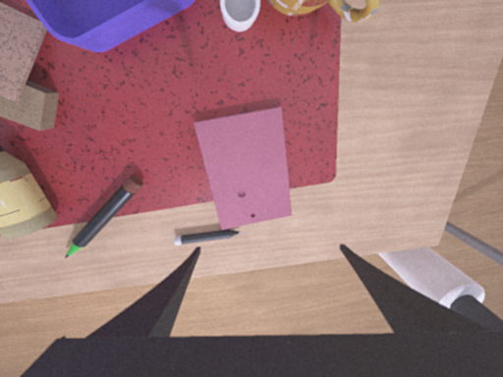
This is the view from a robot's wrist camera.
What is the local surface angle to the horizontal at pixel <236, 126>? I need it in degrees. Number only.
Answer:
0
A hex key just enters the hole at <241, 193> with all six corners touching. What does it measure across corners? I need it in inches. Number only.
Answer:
0.4
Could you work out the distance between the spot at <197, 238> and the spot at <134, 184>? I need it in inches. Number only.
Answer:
4.1
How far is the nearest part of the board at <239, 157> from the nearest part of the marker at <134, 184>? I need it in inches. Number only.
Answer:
3.0
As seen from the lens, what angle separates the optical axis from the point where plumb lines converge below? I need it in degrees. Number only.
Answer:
24
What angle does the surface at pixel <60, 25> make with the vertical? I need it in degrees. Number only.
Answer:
0
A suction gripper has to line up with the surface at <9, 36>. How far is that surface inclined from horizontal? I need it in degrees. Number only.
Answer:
19
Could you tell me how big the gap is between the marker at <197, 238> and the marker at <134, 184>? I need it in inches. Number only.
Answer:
2.9
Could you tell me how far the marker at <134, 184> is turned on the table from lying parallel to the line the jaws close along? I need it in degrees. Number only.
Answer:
42
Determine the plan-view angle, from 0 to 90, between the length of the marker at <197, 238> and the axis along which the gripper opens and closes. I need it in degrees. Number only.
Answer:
3
